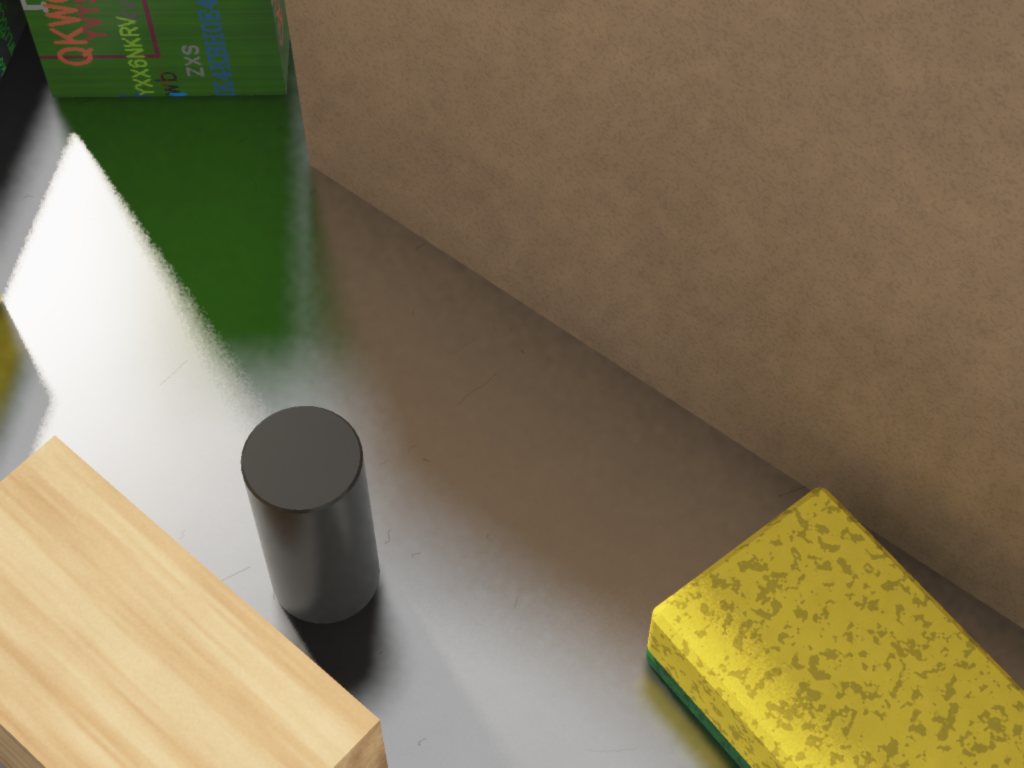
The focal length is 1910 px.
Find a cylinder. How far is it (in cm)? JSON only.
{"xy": [312, 512], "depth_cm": 44.5}
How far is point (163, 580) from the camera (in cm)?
42.4
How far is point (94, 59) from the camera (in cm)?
57.3
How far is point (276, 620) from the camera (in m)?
0.501
